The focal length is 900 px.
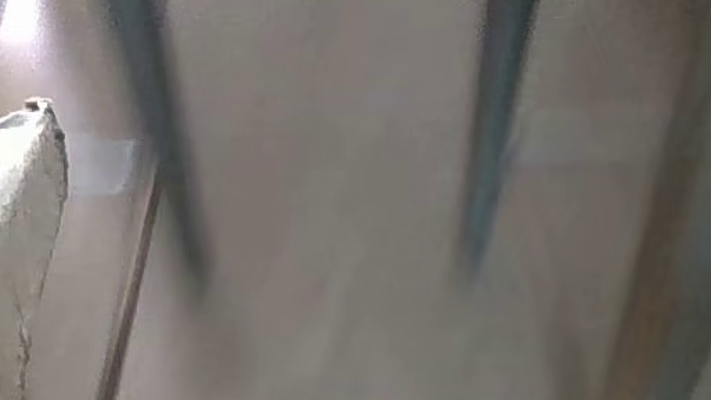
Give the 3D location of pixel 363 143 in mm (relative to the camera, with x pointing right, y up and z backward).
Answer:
(9, 71, -1117)

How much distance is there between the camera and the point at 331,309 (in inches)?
36.85

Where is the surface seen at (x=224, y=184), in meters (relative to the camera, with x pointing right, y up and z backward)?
(-0.156, 0.019, -1.069)

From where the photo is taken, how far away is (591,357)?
0.893m

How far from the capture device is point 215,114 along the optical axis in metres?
1.159

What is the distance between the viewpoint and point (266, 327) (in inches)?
36.30

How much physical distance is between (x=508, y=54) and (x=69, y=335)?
0.520 meters

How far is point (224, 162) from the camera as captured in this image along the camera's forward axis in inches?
43.11

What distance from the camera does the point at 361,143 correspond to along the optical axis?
1.117 meters

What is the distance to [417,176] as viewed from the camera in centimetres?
107.6

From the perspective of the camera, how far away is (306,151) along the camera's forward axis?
111.0 cm

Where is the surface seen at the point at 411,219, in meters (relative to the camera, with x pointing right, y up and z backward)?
(0.063, -0.021, -1.025)

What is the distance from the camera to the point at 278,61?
1.240m
